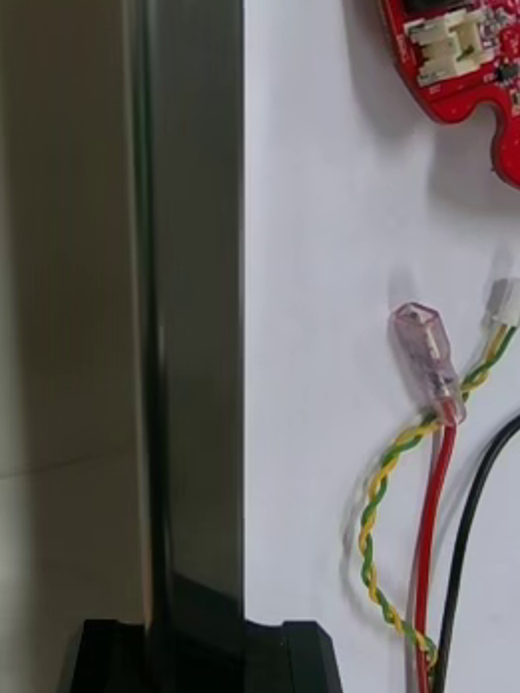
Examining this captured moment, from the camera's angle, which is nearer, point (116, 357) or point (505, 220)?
point (116, 357)

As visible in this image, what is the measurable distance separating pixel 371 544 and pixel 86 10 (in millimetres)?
106

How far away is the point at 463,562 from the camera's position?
0.538 feet

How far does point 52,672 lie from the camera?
12.9cm

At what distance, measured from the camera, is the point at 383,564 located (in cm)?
15.5

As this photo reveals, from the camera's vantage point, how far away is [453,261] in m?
0.140

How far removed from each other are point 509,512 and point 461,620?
25mm

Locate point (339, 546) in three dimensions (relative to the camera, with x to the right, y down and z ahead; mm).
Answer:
(14, 36, 148)

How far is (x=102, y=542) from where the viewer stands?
12.5cm

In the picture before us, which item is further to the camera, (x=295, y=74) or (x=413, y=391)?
(x=413, y=391)

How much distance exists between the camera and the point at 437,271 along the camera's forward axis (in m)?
0.139

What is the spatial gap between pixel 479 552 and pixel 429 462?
2.8 centimetres

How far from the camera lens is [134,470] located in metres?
0.124

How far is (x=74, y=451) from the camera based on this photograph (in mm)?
117

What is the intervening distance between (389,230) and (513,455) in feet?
0.189

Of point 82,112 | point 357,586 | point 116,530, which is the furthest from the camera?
point 357,586

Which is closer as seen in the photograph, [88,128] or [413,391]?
[88,128]

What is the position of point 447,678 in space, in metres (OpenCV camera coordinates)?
(0.039, 0.068, 0.174)

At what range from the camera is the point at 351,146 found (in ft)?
0.406

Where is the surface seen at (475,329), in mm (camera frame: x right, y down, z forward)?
(39, -3, 147)

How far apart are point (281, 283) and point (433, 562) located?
0.070 metres

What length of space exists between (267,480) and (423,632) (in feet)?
0.180

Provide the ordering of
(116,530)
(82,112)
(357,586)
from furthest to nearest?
(357,586), (116,530), (82,112)
